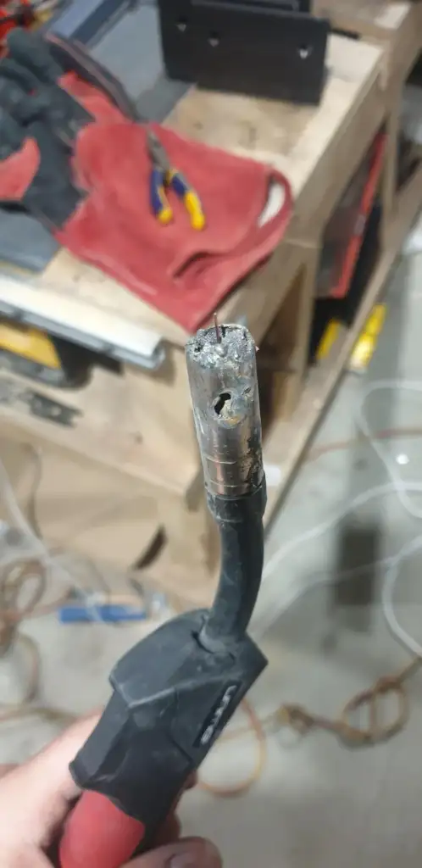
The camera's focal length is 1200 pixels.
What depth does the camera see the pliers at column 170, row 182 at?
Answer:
Looks like 4.4 feet.
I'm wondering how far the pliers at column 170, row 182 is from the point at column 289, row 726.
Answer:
They're about 2.7 feet apart.
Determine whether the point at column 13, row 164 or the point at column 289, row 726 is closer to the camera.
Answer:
The point at column 13, row 164 is closer to the camera.
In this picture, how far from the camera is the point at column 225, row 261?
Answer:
The camera is 4.2 feet from the point at column 225, row 261.
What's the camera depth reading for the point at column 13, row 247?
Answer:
That's 4.3 feet.
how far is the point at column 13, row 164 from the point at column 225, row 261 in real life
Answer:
About 0.8 feet apart.
